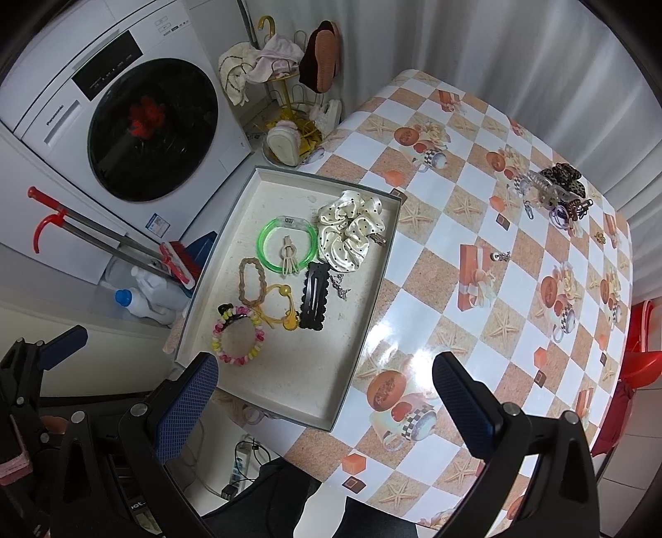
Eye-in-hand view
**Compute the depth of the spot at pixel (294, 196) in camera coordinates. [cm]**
Roughly 34.7cm.

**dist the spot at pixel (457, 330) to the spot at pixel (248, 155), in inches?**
Roughly 45.1in.

